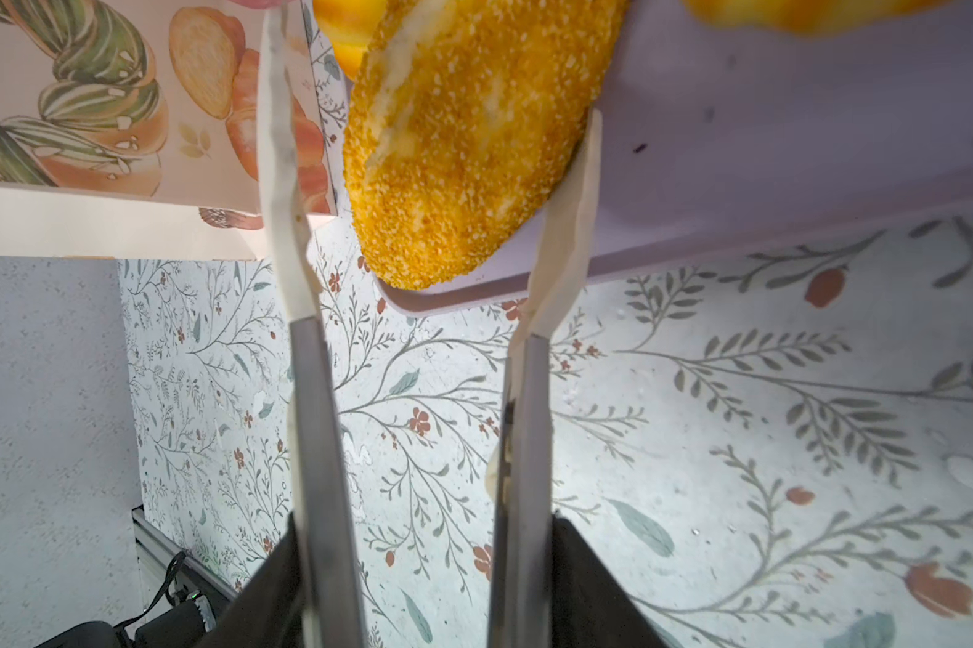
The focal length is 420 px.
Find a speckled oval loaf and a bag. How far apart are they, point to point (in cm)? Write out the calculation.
Speckled oval loaf: at (474, 106), depth ≈ 12.7 cm
Bag: at (39, 74), depth ≈ 16.2 cm
Gap across the image ≈ 17.0 cm
Depth gap = 16.2 - 12.7 = 3.5 cm
Straight-line distance = √(gap across the image² + depth gap²) = √(17.0² + 3.5²) = 17.4 cm
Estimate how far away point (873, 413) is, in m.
0.117
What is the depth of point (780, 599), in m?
0.134
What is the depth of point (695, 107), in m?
0.137
